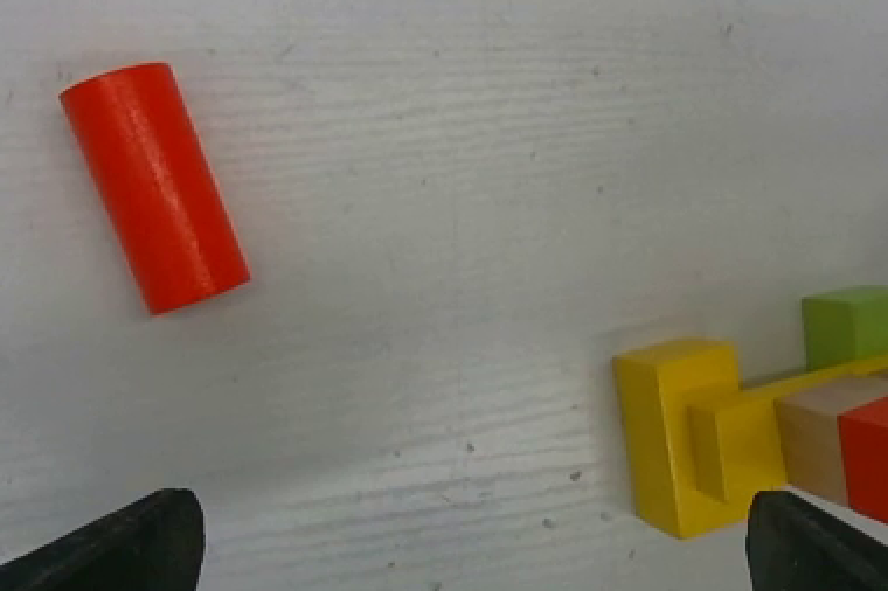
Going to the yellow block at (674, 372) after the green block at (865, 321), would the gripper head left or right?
left
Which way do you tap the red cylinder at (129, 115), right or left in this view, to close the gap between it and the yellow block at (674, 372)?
right
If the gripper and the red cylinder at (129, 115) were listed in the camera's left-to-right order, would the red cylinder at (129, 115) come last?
no
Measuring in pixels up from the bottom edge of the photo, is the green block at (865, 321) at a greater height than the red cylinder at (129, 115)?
no
